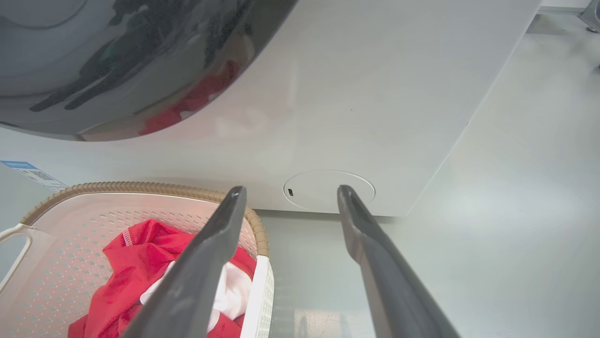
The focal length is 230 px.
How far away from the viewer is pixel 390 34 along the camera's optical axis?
146mm

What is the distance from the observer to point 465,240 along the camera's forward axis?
32.0 cm

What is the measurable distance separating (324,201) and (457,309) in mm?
211

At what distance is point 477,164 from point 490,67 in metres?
0.28

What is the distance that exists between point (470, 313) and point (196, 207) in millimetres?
352

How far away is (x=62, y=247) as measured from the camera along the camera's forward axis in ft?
0.89

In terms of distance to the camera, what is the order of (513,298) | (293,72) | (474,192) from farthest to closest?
(474,192)
(513,298)
(293,72)

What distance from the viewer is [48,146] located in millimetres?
280

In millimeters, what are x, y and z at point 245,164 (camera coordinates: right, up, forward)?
(-64, 27, 271)

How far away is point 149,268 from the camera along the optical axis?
25.6 cm

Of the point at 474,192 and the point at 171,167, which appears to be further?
the point at 474,192

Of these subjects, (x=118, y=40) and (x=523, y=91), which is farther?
(x=523, y=91)

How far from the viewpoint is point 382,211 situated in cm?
33.9

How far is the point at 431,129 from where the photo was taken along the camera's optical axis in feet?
0.68

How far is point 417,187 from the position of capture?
0.933ft

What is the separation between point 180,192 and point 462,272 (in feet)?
1.20

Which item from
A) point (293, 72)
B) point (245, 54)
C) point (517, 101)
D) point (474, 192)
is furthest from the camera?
point (517, 101)

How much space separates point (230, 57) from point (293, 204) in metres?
0.23

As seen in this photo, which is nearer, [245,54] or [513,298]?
[245,54]

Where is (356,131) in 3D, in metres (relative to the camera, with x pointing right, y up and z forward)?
(0.053, 0.052, 0.216)

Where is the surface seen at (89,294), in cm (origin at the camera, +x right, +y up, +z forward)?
(-28.0, -14.3, 29.5)

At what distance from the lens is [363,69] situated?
0.547ft

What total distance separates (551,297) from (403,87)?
0.33m
